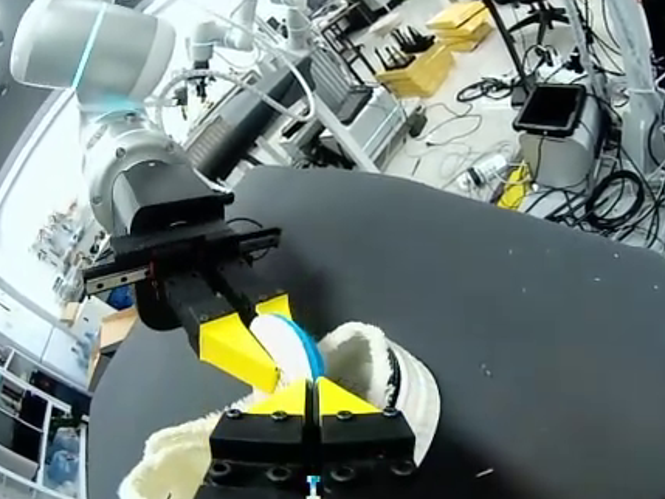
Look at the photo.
What is the depth value of the blue-and-white insole near (293, 341)?
0.127 m
how far away is pixel (569, 352) from the camera in this shot
0.126 m
Guess how far pixel (64, 309) is from the lens.
3.361 m
